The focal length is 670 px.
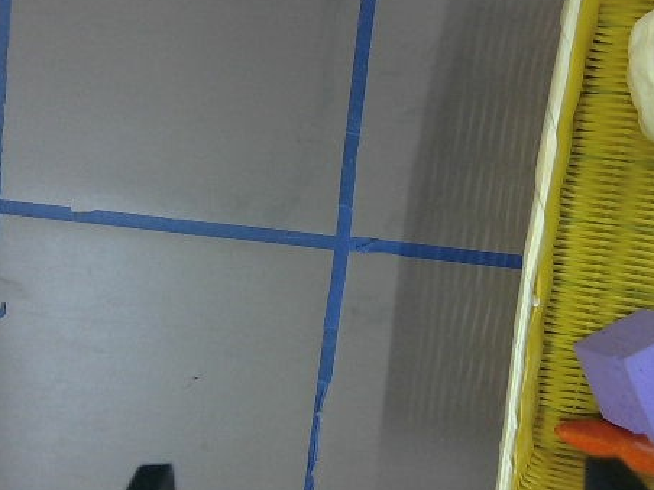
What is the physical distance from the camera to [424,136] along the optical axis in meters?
0.457

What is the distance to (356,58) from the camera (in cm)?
44.9

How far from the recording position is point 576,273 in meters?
0.464

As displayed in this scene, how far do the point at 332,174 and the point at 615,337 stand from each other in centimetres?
21.7

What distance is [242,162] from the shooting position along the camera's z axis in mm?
460

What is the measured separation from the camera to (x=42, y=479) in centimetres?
49.6

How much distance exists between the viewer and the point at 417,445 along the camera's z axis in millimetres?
492

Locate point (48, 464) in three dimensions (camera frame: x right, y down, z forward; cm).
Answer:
(-20.5, 16.2, 49.4)

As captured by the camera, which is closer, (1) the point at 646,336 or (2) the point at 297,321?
(1) the point at 646,336

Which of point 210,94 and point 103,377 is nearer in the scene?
point 210,94

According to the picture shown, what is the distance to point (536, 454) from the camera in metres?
0.470

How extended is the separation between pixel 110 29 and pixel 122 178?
0.100 meters

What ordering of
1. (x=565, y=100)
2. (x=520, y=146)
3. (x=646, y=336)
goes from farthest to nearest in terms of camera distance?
(x=520, y=146)
(x=646, y=336)
(x=565, y=100)

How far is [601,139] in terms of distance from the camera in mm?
452

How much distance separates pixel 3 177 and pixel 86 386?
0.159 m

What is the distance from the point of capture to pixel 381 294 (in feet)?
1.556

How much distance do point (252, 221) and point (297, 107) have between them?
0.084 m

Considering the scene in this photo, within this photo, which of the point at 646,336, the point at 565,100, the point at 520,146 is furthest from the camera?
the point at 520,146

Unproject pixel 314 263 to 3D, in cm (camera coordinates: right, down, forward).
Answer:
(-0.9, 1.3, 47.1)

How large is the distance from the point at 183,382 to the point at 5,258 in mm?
152

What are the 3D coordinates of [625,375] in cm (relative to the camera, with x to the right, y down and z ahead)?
(18.1, 7.9, 40.8)

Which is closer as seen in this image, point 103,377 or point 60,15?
point 60,15

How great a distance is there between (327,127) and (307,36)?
2.43 inches
